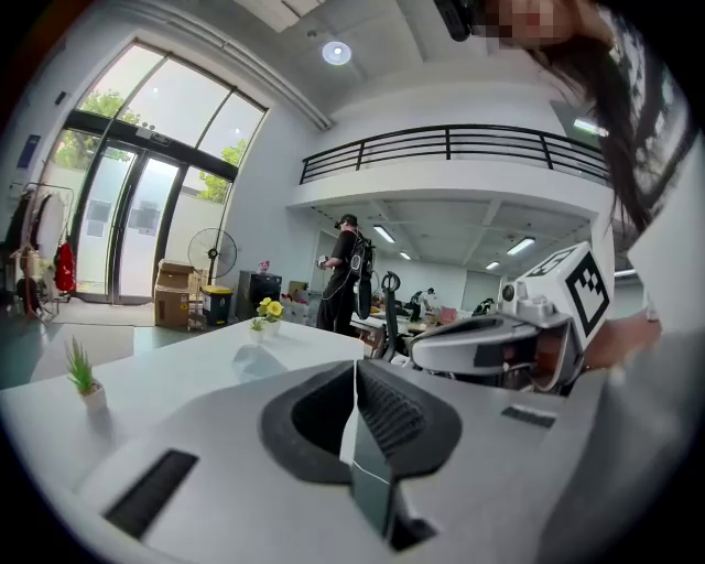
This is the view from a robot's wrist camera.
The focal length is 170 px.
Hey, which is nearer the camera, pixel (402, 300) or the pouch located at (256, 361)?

the pouch located at (256, 361)

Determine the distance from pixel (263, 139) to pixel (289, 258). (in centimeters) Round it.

258 cm

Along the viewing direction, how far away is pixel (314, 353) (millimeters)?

578 mm

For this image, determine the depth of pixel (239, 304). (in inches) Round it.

96 in

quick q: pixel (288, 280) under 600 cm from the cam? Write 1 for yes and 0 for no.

1

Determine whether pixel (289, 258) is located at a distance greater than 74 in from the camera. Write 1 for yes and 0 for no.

1

